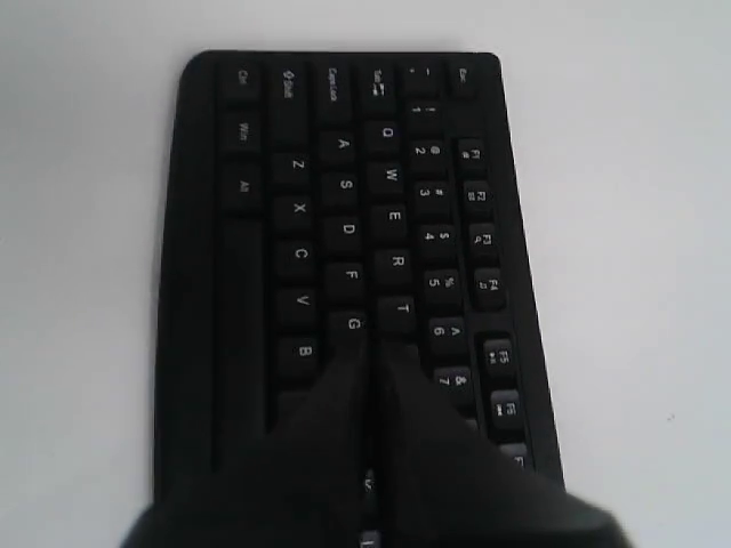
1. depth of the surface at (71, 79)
9.5 inches.
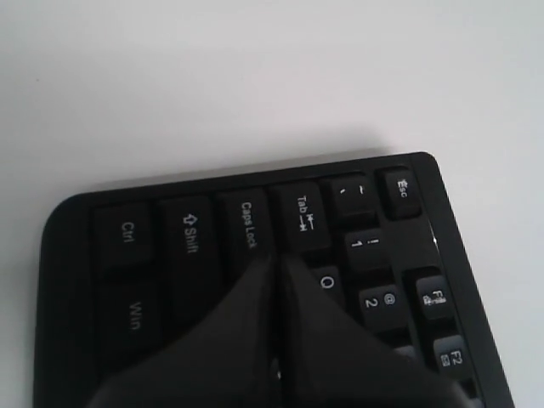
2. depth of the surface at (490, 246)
6.9 inches.
